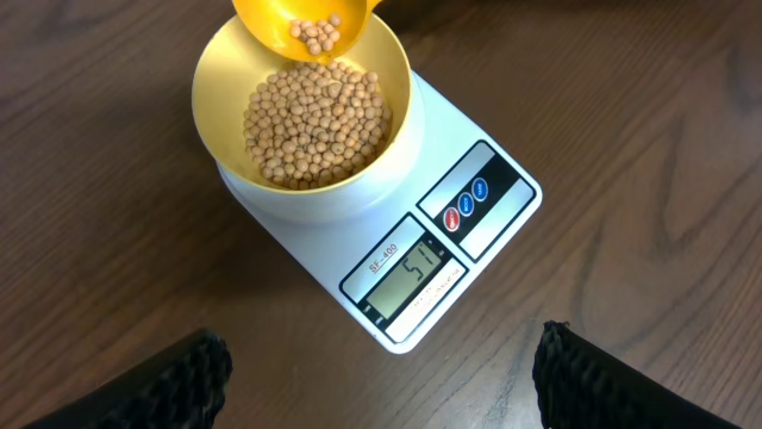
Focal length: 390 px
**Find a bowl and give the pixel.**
(x=226, y=73)

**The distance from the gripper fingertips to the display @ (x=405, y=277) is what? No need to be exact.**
15 centimeters, roughly.

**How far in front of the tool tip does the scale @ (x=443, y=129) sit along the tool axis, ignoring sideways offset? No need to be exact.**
20 centimeters forward.

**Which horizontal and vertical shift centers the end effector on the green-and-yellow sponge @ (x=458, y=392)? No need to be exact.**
I can't tell, because I don't see any green-and-yellow sponge.

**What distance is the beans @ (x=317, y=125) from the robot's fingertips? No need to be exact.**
Estimated at 18 centimeters.

